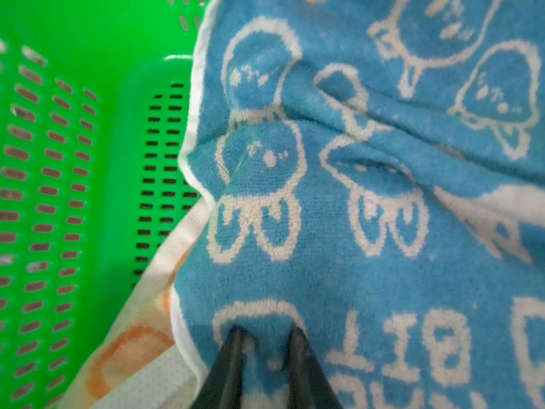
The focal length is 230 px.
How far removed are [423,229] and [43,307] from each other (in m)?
0.159

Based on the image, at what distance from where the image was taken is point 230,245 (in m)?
0.084

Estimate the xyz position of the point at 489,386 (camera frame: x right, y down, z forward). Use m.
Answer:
(0.075, 0.059, 0.083)

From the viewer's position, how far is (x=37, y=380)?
8.8 centimetres

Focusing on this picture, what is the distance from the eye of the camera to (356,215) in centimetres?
9.2

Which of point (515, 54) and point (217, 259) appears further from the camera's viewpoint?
point (515, 54)

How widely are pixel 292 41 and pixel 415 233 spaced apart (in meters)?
0.091

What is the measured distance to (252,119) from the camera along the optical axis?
0.108 m

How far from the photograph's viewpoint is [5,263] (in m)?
0.080

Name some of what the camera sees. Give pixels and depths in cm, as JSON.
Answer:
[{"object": "teal-blue bunny towel", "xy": [404, 212], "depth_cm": 9.7}, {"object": "green basket", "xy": [33, 177], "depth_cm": 8.8}]

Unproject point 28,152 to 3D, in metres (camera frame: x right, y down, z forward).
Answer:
(-0.096, -0.019, 0.087)

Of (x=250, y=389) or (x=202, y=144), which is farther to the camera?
(x=202, y=144)

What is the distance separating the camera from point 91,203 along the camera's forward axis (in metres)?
0.112

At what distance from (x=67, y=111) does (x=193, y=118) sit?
55mm

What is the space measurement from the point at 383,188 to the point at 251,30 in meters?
0.085

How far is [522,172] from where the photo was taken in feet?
0.338

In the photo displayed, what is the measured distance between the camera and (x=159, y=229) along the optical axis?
0.120 m

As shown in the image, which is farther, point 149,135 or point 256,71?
point 149,135
